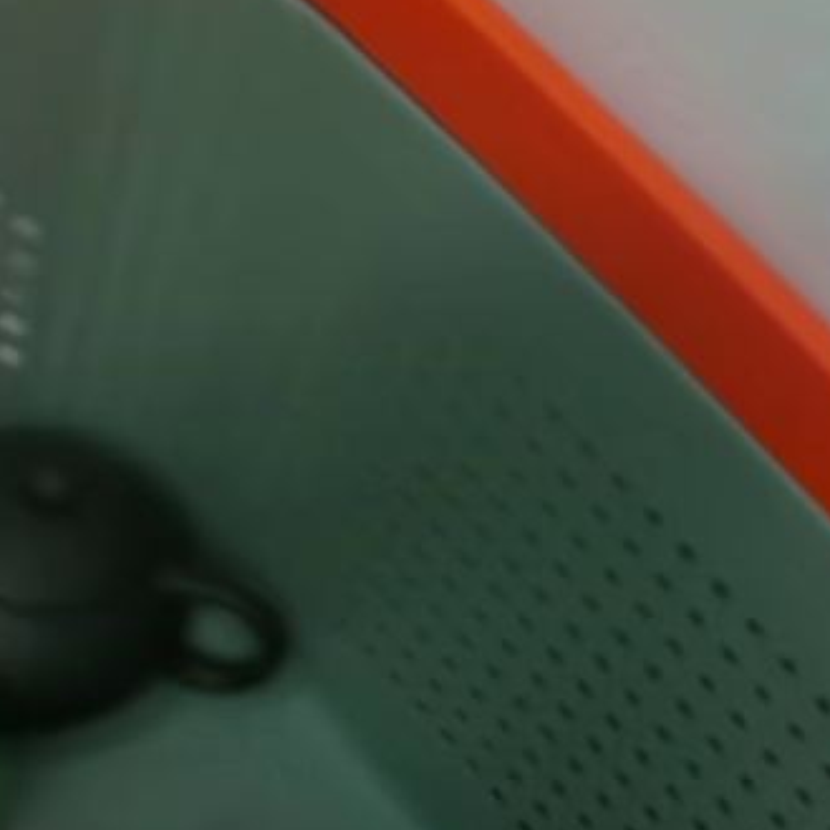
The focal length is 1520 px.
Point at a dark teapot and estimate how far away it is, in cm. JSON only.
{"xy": [23, 558], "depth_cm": 35.4}
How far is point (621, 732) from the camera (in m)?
0.335
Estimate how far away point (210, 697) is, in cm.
40.3
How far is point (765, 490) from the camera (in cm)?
28.2
